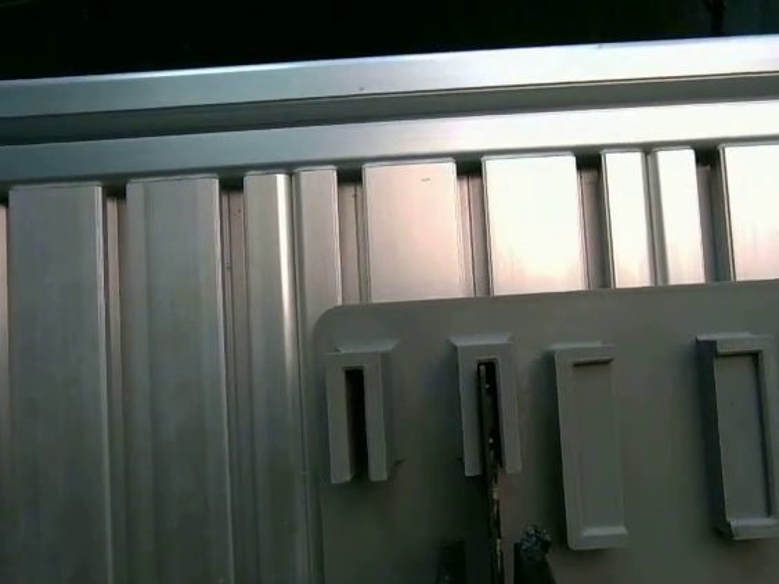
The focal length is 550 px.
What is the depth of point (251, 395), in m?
0.17
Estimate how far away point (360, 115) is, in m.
0.18
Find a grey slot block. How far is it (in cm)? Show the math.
Location: (745, 454)
Edge pixels: (735, 334), (752, 539)
Span in pixels = sqrt((752 - 735)^2 + (539 - 334)^2) = 206 px
Real span ≈ 6.0 cm
Depth = focal length * real span / span in pixels = 550 * 6.0 / 206 = 16.0 cm
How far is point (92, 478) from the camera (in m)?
0.17
